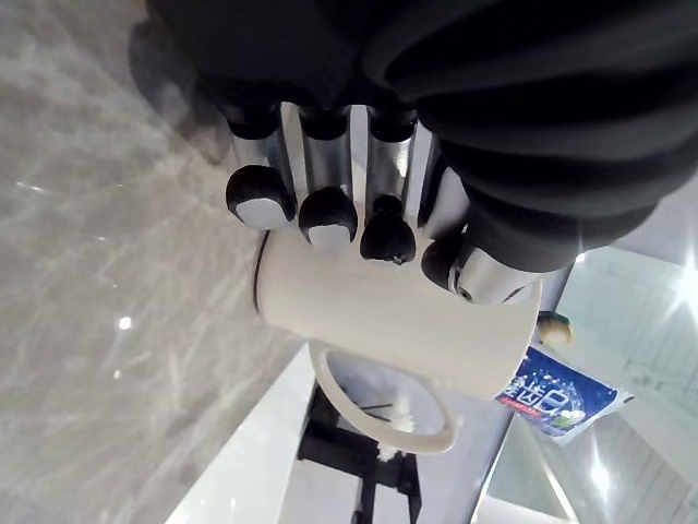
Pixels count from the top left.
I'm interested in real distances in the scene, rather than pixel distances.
Going straight from pixel (639, 292) to pixel (120, 352) covers 0.55 m.
Pixel (639, 292) has a depth from the camera of 0.43 m.
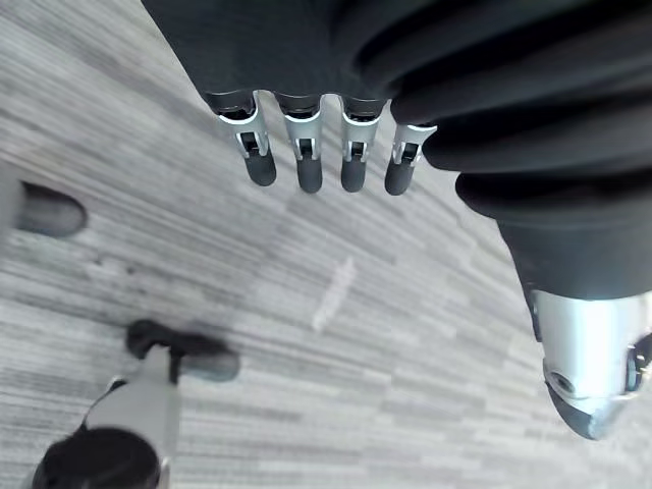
Going straight from pixel (210, 150) to pixel (209, 315) covers 0.28 m.
Pixel (525, 401) has a depth from the camera of 1.17 m.
